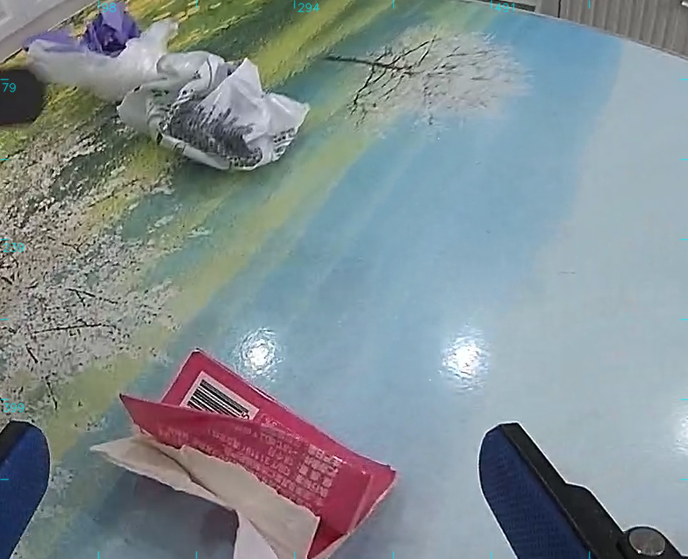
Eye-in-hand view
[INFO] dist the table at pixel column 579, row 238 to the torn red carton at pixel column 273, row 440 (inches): 5.7
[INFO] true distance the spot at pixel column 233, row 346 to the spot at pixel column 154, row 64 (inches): 7.9
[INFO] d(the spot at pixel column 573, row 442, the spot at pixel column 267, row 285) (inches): 4.7
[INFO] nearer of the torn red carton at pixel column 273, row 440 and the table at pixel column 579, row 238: torn red carton
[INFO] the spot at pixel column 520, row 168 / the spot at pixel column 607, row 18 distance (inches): 38.8
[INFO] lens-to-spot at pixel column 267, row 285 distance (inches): 7.7
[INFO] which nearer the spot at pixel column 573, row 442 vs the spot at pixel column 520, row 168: spot at pixel column 573, row 442
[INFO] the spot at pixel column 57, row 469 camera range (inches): 5.9
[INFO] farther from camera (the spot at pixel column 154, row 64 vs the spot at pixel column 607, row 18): spot at pixel column 607, row 18
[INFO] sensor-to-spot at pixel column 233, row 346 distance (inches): 7.1
